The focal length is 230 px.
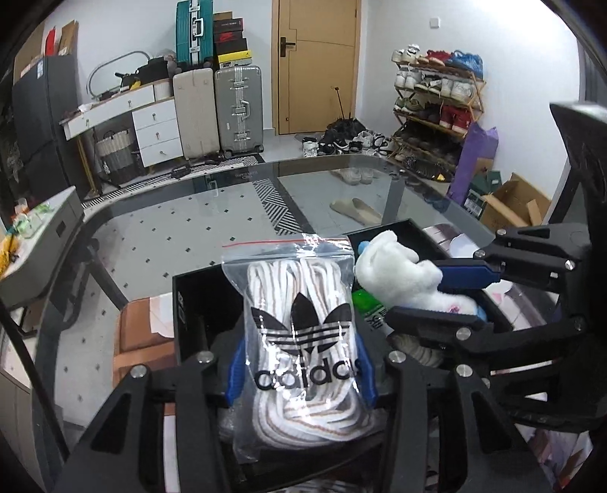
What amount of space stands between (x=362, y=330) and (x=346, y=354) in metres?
0.01

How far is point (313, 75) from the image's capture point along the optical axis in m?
1.82

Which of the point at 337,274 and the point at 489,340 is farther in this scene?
the point at 337,274

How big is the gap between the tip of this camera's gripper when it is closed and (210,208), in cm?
31.0

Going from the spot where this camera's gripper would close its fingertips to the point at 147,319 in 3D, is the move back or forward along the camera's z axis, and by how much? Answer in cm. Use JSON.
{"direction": "forward", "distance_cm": 4.5}

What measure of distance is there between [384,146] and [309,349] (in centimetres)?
199.4

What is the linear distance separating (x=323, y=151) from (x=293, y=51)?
118.8cm

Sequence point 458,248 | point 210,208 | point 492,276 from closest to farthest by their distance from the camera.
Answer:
1. point 492,276
2. point 458,248
3. point 210,208

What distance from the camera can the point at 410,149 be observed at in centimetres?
149.2

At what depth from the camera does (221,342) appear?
86 mm

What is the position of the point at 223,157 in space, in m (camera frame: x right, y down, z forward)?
(-0.614, -0.743, 1.643)

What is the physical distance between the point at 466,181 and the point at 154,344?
59.82 inches

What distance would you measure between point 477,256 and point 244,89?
177.6cm

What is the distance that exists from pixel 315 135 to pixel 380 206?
2.13 meters

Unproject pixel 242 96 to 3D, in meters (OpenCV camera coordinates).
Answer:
(-0.434, -1.130, 1.371)

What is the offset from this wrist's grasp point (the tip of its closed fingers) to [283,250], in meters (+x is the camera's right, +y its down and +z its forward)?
(-0.011, -0.036, 0.002)

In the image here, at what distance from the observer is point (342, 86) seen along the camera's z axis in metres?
1.99

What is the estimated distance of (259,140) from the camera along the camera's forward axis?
1.67 meters

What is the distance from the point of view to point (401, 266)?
0.12 metres

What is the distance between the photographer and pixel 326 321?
0.10 meters

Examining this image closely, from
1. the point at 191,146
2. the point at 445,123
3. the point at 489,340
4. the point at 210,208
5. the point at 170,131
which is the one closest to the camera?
the point at 489,340

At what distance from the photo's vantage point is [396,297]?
0.12 m

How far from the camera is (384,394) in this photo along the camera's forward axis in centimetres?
6.3

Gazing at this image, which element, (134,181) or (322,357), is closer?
(322,357)

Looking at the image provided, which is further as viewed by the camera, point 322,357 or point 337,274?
point 337,274

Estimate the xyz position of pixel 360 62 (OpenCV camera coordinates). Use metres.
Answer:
(0.625, -2.026, 1.807)

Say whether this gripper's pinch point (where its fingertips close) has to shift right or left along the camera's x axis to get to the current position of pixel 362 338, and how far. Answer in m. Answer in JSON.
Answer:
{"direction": "right", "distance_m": 0.026}
